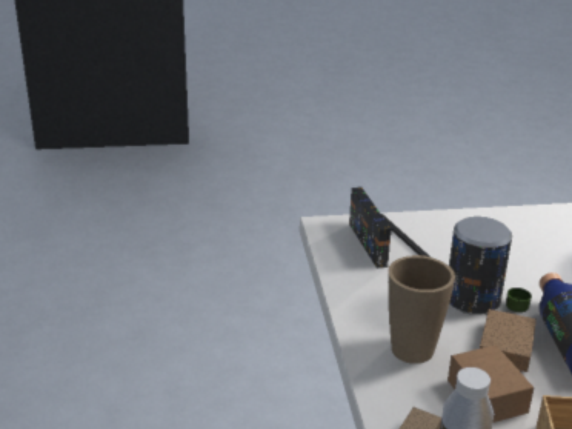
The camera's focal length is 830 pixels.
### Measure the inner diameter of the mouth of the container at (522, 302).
30 mm

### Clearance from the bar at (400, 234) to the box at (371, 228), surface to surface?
34 mm

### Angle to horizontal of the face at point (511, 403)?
90°

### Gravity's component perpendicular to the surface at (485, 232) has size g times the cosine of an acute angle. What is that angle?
0°

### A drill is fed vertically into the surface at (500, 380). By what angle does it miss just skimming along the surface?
90°

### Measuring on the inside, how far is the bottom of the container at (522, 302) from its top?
14 mm

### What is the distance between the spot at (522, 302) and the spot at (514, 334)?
81 mm

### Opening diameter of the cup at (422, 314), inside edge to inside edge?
68 mm

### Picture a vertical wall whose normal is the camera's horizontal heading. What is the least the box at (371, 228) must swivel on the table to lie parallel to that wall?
76°

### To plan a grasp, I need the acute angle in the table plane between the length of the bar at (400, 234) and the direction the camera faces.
25°

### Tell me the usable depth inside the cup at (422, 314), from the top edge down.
107 mm

